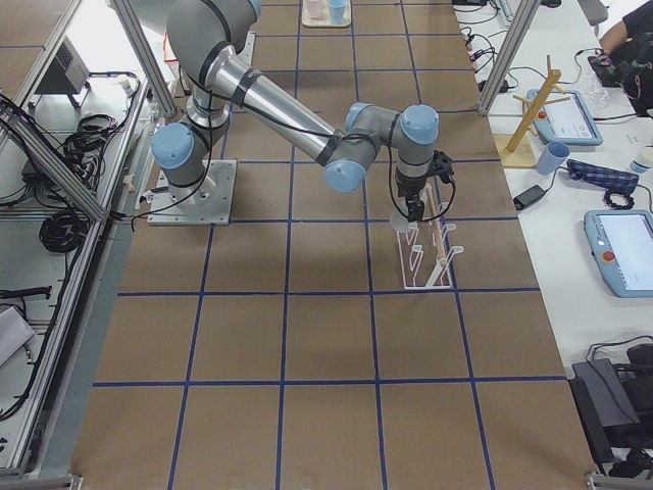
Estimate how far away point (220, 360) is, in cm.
97.5
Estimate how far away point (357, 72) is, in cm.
152.8
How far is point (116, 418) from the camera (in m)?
0.905
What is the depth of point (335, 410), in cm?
91.1
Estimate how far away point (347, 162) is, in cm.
73.0
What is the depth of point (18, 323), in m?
1.634
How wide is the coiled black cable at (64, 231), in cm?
23.9
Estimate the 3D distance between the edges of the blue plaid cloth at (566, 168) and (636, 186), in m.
0.239
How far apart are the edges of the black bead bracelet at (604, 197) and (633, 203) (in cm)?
9.7
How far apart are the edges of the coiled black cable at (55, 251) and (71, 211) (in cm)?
21.2
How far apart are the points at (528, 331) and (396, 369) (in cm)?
37.1
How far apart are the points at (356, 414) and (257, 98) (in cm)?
74.5
